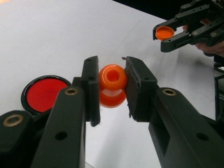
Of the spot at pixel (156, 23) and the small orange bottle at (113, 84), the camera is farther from the spot at pixel (156, 23).
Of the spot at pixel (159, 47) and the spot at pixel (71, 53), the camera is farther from the spot at pixel (159, 47).
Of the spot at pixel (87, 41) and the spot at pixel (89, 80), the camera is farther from the spot at pixel (87, 41).
